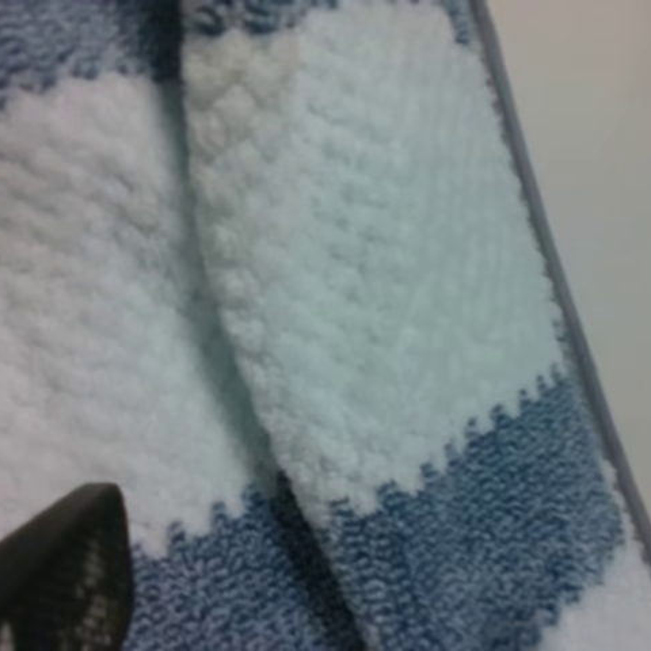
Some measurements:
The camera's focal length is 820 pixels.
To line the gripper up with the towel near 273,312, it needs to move 3cm to the left.
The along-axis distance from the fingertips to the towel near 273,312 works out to 5cm.
